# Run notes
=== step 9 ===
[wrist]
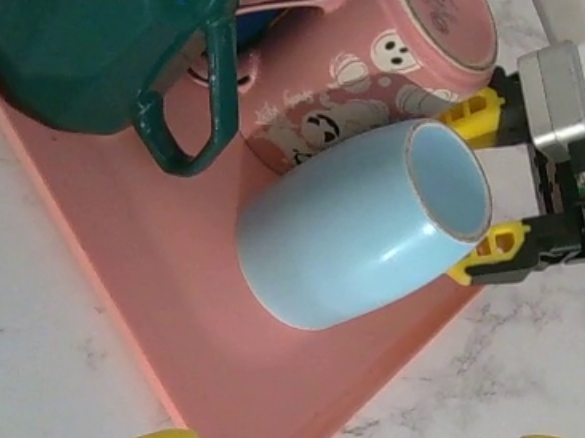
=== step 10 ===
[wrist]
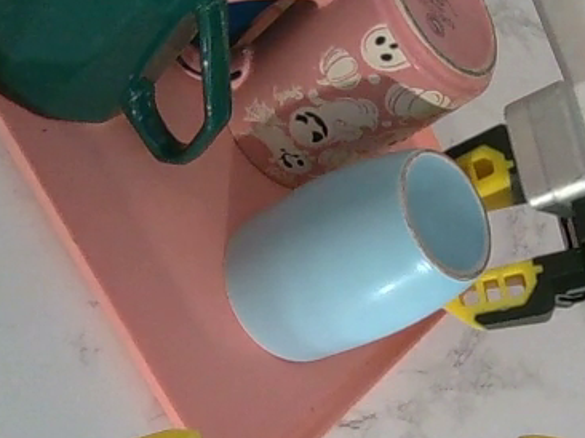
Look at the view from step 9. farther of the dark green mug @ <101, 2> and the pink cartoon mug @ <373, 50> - the pink cartoon mug
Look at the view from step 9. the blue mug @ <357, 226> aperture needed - 3.0 inches
